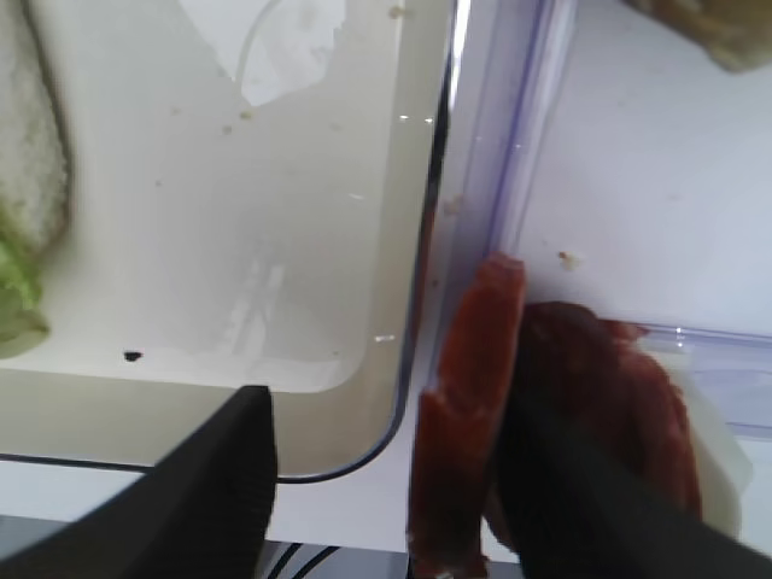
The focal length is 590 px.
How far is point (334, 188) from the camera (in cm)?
14.4
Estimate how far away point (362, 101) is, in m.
0.133
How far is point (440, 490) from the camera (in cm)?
10.1
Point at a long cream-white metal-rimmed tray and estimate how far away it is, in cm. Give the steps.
Position in the image: (247, 139)
Edges: (71, 216), (416, 243)
Size in pixels = √((416 - 71)² + (243 - 216)²) = 346 px
Real size ≈ 8.7 cm
Distance from the camera = focal length · real size / size in pixels = 590 · 8.7 / 346 = 14.8 cm
